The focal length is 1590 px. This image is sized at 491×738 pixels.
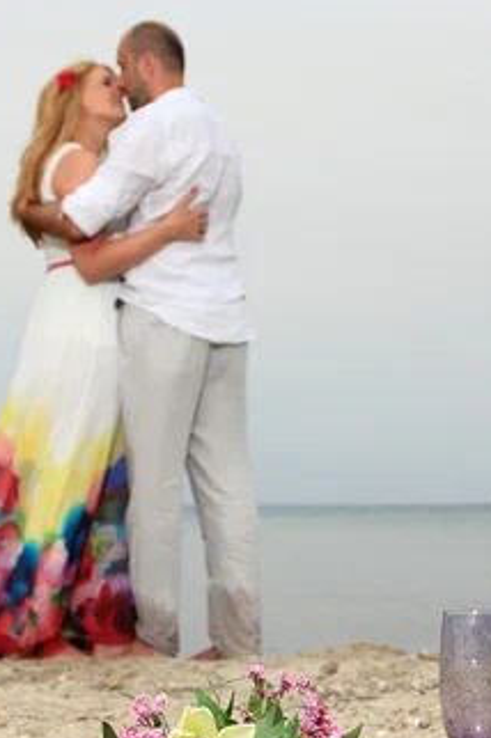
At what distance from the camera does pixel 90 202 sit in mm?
5829

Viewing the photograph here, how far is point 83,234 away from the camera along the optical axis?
5903mm

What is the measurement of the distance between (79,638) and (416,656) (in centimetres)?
126

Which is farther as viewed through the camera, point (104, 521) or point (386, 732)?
point (104, 521)

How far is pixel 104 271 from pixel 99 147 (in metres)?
0.55

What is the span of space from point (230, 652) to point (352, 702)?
4.69 ft

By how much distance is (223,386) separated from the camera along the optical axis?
5.95 metres

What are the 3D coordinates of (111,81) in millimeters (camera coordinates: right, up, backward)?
(-515, 1103, -6155)

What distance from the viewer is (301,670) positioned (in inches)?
204

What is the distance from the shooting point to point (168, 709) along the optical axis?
4.43 meters

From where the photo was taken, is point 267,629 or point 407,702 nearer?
point 407,702

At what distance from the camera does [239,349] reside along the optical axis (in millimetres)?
5983

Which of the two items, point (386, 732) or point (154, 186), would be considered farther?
point (154, 186)

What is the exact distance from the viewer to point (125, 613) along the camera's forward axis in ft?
19.3

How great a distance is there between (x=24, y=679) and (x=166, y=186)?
1.88 metres

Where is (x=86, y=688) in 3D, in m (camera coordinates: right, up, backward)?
(-0.50, -1.01, -4.99)

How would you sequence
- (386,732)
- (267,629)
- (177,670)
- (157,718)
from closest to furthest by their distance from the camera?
(157,718) → (386,732) → (177,670) → (267,629)

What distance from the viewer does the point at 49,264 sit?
6.08 m

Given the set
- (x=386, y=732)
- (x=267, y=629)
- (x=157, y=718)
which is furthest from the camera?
(x=267, y=629)

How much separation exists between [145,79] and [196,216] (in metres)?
0.61

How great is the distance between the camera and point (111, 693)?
4.89 m

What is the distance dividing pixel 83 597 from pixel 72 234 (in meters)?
1.34

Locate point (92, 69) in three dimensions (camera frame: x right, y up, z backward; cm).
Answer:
(-58, 115, -615)
